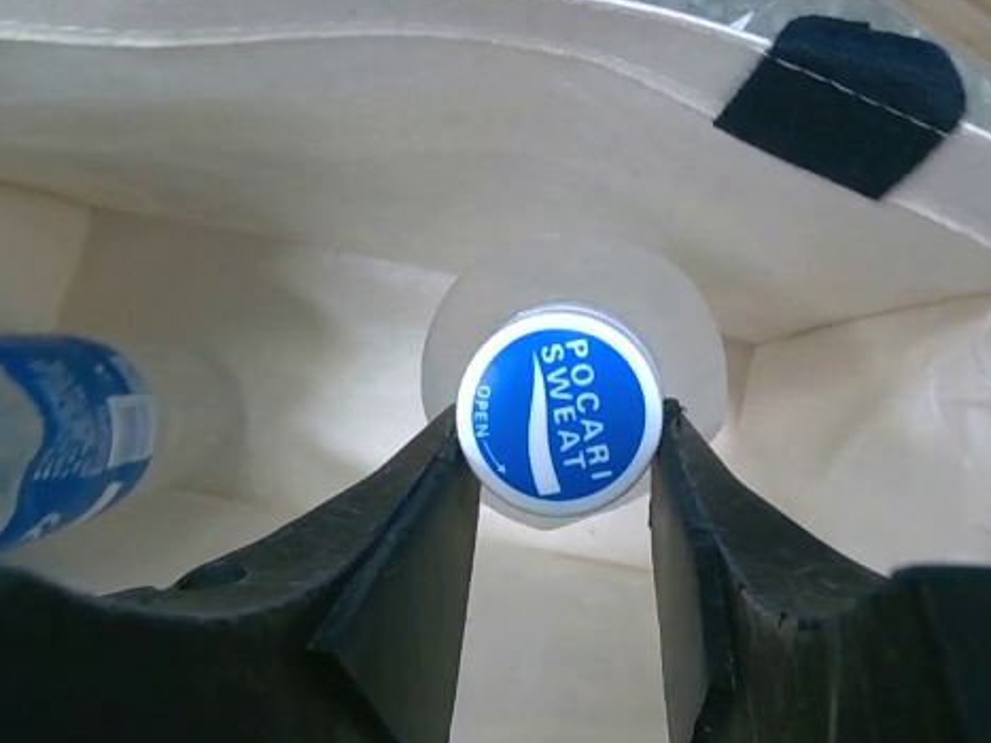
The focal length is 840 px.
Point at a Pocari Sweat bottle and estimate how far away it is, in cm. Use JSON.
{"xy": [28, 432], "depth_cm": 21.8}
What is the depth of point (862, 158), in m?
0.170
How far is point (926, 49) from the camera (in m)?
0.150
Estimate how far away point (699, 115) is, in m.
0.179
